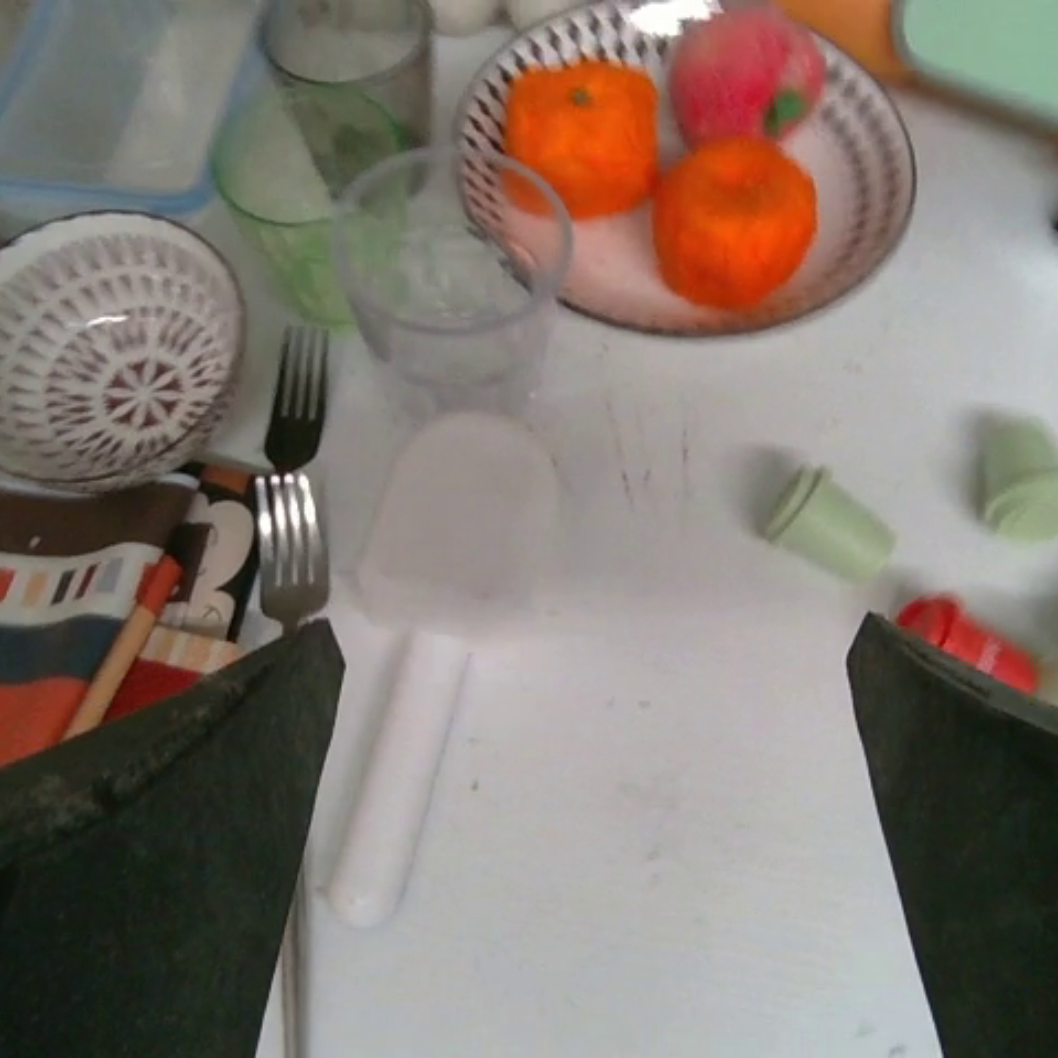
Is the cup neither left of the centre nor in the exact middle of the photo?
Yes.

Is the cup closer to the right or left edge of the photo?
Right.

